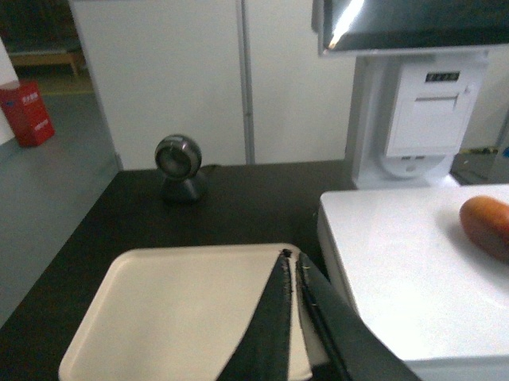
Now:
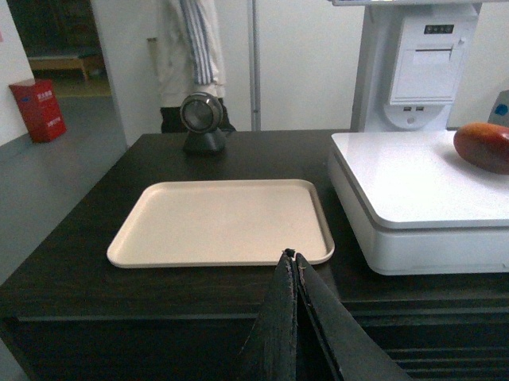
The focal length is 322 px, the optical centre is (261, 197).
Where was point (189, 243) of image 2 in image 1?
[156, 344]
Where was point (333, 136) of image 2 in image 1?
[322, 196]
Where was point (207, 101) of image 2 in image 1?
[183, 147]
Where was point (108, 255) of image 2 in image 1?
[60, 374]
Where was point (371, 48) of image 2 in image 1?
[364, 92]
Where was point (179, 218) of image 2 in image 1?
[148, 304]
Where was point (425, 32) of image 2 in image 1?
[427, 80]
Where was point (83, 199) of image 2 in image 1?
[43, 273]
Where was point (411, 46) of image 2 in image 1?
[410, 95]
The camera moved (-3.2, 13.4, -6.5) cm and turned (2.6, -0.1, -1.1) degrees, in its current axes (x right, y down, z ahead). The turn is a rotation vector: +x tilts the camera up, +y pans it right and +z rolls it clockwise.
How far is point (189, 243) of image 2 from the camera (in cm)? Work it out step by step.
Match in image 1: (156, 344)
Lens distortion: small
Without the rotation = (156, 344) rotated by (-2.6, 0.1, 1.1) degrees = (151, 360)
Disparity in y = 360 - 243 = 117 px
Pixels from centre = 360 - 197 = 163 px
Depth = (focal length × move down - pixels from centre × move ahead) / disparity = (322 × 13.4 - 163 × (-6.5)) / 117 = (4314.8 - (-1059.5)) / 117 = 5374.3 / 117 = 45.9 cm
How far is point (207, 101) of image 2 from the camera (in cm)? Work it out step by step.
Match in image 1: (183, 147)
Lens distortion: small
Without the rotation = (183, 147) rotated by (-2.6, 0.1, 1.1) degrees = (185, 160)
Disparity in y = 160 - 101 = 59 px
Pixels from centre = 160 - 197 = -37 px
Depth = (focal length × move down - pixels from centre × move ahead) / disparity = (322 × 13.4 - (-37) × (-6.5)) / 59 = (4314.8 - 240.5) / 59 = 4074.3 / 59 = 69.1 cm
